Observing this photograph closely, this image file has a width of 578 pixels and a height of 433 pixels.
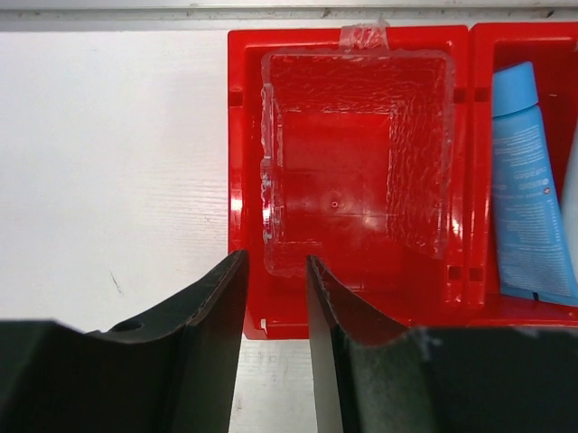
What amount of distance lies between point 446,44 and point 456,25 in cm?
1.0

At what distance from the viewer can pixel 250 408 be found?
0.27 meters

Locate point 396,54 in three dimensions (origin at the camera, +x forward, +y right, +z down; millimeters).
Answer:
(172, 53, -81)

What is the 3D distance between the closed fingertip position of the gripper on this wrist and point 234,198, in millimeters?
50

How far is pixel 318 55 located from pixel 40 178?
233mm

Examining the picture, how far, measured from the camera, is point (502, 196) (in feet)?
0.68

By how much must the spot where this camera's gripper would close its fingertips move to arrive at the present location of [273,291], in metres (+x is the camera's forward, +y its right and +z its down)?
(0.103, -0.005, 0.034)

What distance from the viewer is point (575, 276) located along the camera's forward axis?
0.21m

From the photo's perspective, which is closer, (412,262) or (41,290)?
(412,262)

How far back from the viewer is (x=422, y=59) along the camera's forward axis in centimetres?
17.1

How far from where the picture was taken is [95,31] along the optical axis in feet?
0.86

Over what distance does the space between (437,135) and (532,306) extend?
0.450 ft

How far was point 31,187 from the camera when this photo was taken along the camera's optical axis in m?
0.27

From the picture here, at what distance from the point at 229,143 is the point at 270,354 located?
0.17 metres

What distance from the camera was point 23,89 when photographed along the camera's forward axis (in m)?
0.27

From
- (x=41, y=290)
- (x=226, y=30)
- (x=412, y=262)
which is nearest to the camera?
(x=412, y=262)

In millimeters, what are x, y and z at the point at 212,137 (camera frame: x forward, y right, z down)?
(261, -55, -61)

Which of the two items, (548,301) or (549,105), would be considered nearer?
(549,105)

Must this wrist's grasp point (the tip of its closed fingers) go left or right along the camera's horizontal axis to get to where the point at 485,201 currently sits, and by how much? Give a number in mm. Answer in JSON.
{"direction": "right", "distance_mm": 103}

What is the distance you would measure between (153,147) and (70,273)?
0.12 meters

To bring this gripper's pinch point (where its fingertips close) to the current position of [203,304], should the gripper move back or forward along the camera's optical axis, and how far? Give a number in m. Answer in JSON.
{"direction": "back", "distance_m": 0.061}

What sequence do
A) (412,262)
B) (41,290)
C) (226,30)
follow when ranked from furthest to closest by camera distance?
(41,290) → (226,30) → (412,262)

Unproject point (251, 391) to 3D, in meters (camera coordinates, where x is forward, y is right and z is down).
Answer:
(0.271, -0.027, 0.131)

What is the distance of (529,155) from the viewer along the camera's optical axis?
0.19m

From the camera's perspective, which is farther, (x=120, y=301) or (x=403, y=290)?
(x=120, y=301)

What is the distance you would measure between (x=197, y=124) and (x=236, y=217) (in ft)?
0.36

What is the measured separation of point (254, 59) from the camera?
0.589 ft
